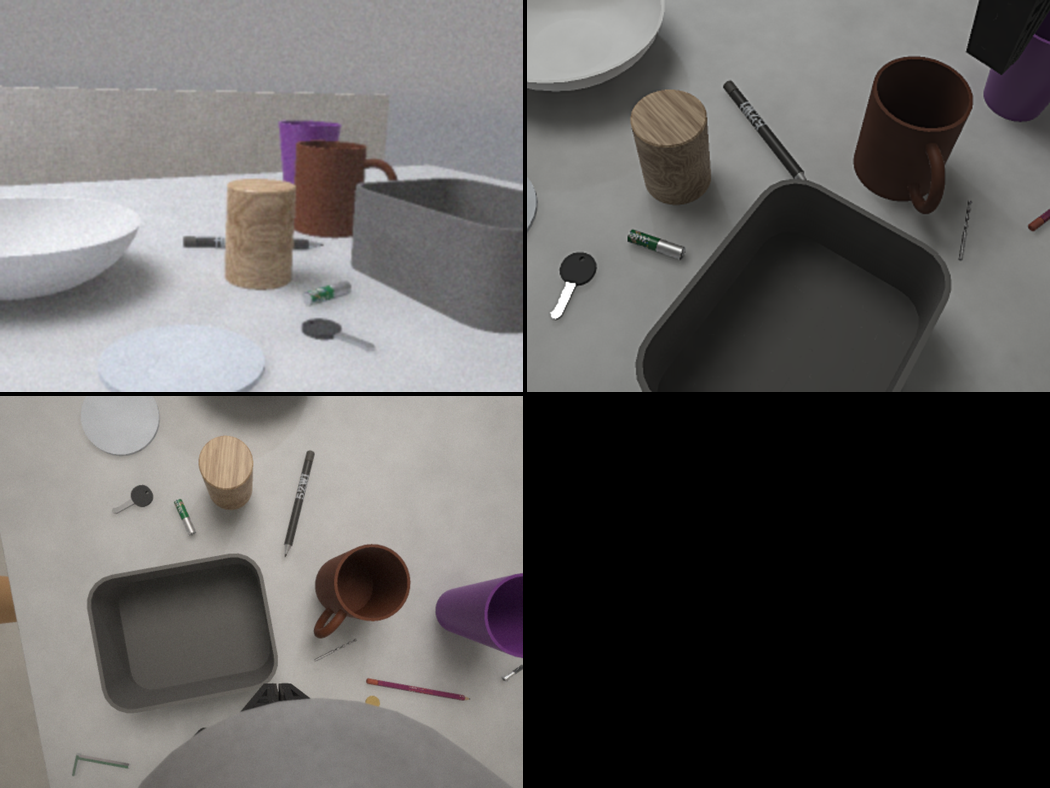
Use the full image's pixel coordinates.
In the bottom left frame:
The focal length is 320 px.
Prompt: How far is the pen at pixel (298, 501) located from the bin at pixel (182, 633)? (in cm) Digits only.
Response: 21.5

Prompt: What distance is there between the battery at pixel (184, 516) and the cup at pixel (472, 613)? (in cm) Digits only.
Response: 33.2

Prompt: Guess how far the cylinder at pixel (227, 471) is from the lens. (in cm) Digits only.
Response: 32.5

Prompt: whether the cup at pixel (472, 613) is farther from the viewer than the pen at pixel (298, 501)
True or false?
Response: False.

